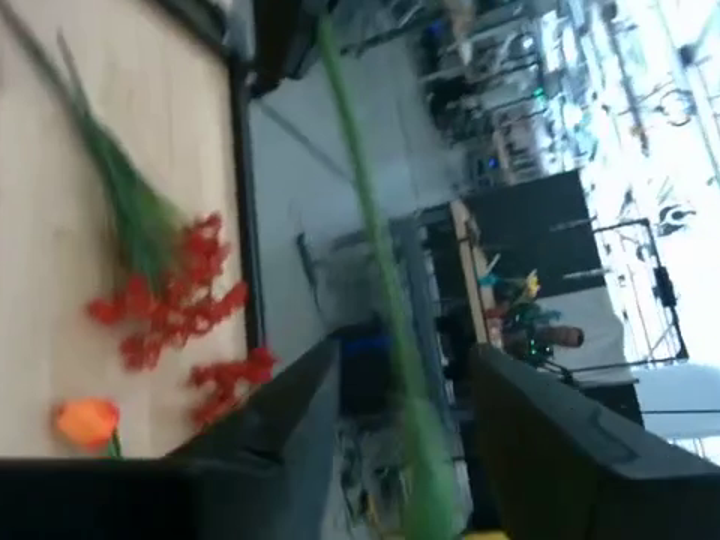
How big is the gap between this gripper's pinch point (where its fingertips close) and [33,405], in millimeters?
351

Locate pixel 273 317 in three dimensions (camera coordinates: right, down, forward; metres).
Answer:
(-0.397, 0.218, 2.236)

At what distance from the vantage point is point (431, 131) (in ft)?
14.977

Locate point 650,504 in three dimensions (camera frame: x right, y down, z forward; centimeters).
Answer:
(2.9, 2.4, 4.9)

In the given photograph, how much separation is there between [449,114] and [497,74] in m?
0.540

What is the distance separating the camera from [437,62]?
4.668m

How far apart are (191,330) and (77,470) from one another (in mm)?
439

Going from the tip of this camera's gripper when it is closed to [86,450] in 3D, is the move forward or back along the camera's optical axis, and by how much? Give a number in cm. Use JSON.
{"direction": "forward", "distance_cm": 26.7}

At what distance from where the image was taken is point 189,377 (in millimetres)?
497

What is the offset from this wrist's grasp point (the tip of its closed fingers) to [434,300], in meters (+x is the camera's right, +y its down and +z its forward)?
(0.433, 0.165, 2.788)

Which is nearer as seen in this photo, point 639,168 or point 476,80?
point 639,168

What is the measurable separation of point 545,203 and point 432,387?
2.029 meters

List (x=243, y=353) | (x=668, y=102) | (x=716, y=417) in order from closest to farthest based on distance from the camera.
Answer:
(x=243, y=353)
(x=716, y=417)
(x=668, y=102)

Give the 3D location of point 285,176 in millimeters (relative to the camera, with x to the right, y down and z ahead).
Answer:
(-399, -504, 2614)

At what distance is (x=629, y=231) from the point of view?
3.504m

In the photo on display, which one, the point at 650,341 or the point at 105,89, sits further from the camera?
the point at 650,341

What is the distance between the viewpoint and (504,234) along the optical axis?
3.868 meters

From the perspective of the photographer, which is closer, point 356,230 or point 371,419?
point 371,419

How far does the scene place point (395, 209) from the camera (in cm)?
435.6

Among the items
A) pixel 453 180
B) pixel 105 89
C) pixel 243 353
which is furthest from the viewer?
pixel 453 180

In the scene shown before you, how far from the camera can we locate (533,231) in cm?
378.9

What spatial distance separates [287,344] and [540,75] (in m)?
3.367

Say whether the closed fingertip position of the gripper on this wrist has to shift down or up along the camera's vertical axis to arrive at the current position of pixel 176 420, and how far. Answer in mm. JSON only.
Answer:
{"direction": "down", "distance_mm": 127}

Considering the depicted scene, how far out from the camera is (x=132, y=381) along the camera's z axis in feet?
1.416

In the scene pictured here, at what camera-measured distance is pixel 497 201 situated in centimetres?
399.0

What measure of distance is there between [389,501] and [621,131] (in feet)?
10.687

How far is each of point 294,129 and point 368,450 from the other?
195.4 centimetres
